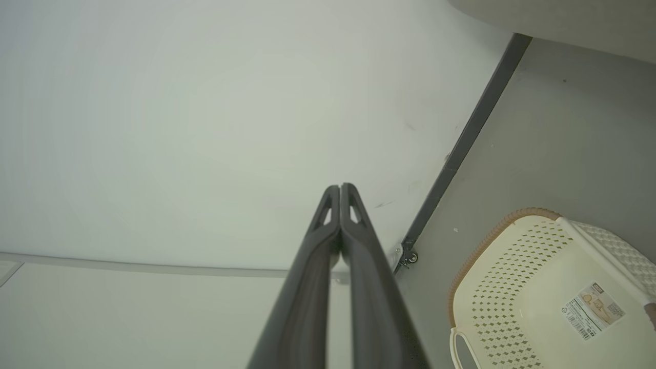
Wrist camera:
Does the surface at [428, 31] lie beyond 0.7 metres of the camera? Answer yes or no. no
Determine the additional camera distance of the surface at [53, 216] over the surface at [224, 107]. No need to be exact. 0.12 metres
Could you estimate how far the surface at [46, 281] is from the camera? No need to be exact. 0.69 metres
Please give distance of the surface at [392, 80] from the surface at [224, 107]. No need to be exact. 0.36 metres
How far away does the surface at [384, 212] sit from the point where this was shot? No need to be exact. 0.79 metres
